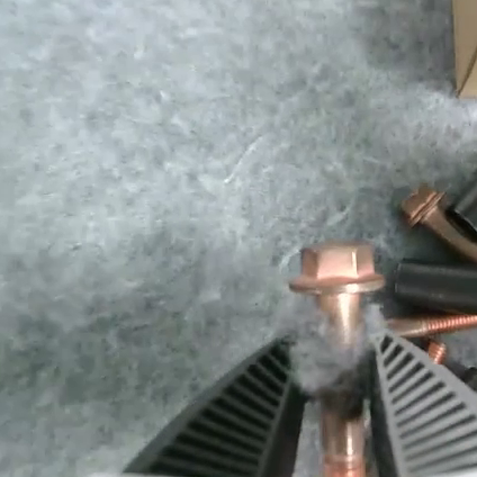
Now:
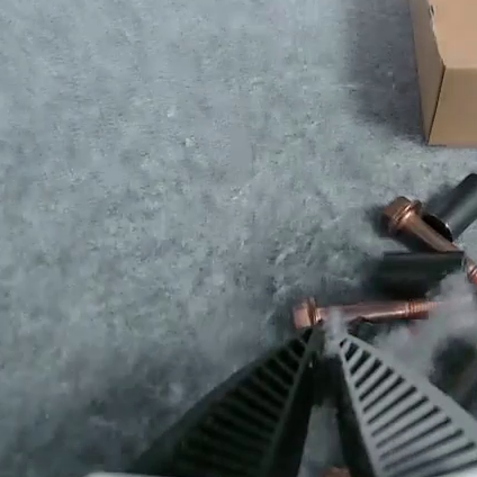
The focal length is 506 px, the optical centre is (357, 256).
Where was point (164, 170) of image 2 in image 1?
[140, 138]
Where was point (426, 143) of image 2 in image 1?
[457, 94]
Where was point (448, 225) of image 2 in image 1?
[476, 227]
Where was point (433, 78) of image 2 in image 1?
[474, 25]
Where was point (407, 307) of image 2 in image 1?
[425, 326]
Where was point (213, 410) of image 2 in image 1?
on the gripper
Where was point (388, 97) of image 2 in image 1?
[411, 19]
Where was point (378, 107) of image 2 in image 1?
[397, 35]
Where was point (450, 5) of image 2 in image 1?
out of view
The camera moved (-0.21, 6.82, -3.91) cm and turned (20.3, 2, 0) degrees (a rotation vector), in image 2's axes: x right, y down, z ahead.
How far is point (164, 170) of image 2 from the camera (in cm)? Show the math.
In image 1: (140, 138)
Lens distortion: small
Corrected for the turn = (140, 138) rotated by (-20.3, -2, 0) degrees = (123, 319)
Shift in y = 319 - 170 = 149 px
Pixels from centre = 319 - 256 = 63 px
Depth = (focal length * move down - pixels from centre * move ahead) / shift = (506 * 6.82 - 63 * (-3.91)) / 149 = (3450.92 - (-246.33)) / 149 = 3697.25 / 149 = 24.8 cm
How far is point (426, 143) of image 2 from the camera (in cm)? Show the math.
In image 1: (457, 94)
Lens distortion: small
Corrected for the turn = (457, 94) rotated by (-20.3, -2, 0) degrees = (434, 279)
Shift in y = 279 - 143 = 136 px
Pixels from centre = 279 - 256 = 23 px
Depth = (focal length * move down - pixels from centre * move ahead) / shift = (506 * 6.82 - 23 * (-3.91)) / 136 = (3450.92 - (-89.93)) / 136 = 3540.85 / 136 = 26.0 cm
